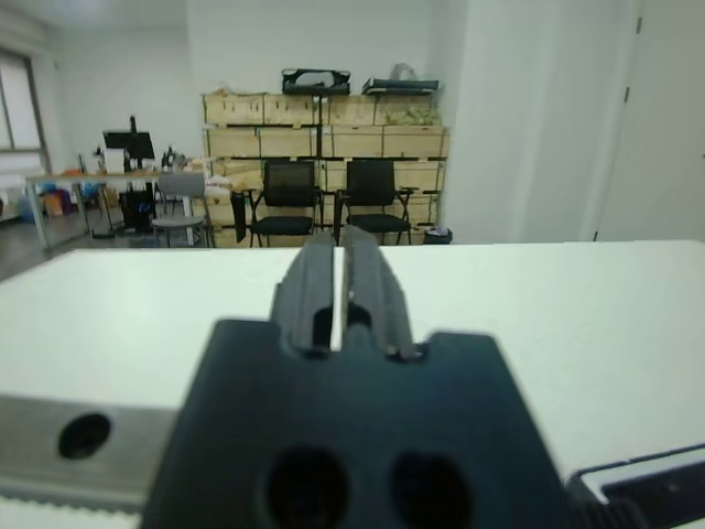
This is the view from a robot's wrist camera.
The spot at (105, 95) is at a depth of 4.252 metres.
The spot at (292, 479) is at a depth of 0.042 metres.
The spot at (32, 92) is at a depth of 4.218 metres.
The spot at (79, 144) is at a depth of 4.421 metres.
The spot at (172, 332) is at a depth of 0.357 metres.
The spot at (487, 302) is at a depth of 0.428 metres.
